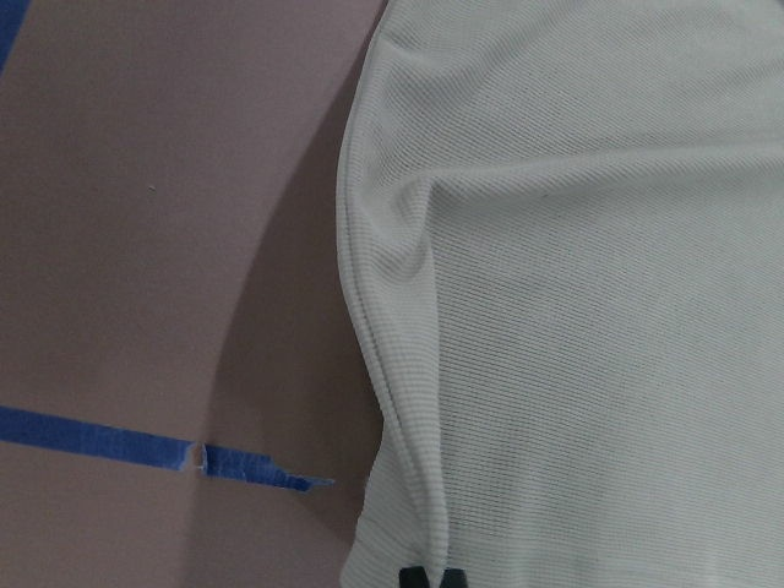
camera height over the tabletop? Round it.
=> 21 centimeters
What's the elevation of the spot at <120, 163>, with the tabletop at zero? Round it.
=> 0 centimeters
